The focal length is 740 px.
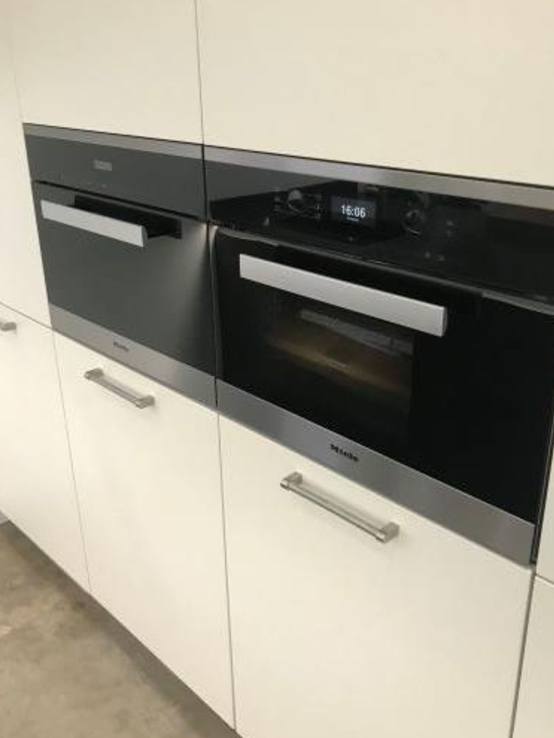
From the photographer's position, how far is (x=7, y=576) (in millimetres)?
2279

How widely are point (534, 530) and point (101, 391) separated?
3.25 feet

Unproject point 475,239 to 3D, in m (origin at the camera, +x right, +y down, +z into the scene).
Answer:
(0.22, -0.14, 0.82)

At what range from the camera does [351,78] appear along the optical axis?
2.86 feet

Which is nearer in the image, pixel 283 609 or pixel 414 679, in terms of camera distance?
pixel 414 679

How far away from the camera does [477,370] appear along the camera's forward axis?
87 centimetres

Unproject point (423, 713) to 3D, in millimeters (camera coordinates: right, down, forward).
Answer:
(218, 511, 1106)

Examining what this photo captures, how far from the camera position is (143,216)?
1.30m

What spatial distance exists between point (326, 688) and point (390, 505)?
445 millimetres

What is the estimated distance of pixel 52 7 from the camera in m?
1.31

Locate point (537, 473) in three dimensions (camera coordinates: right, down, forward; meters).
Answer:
(0.30, 0.12, 0.85)

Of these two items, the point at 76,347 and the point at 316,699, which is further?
the point at 76,347

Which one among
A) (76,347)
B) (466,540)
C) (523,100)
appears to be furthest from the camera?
(76,347)

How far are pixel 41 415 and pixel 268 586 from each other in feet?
2.73

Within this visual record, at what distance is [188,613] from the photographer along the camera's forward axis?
1585 millimetres

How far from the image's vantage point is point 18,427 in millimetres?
2006

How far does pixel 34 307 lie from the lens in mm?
1717

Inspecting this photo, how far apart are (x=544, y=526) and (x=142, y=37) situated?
3.01 ft

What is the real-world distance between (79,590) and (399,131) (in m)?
1.79

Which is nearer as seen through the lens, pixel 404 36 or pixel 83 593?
pixel 404 36

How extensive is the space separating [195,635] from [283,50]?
119 centimetres

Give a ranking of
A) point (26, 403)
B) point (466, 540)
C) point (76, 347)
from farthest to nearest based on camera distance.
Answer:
point (26, 403), point (76, 347), point (466, 540)

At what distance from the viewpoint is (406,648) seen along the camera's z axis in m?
1.09
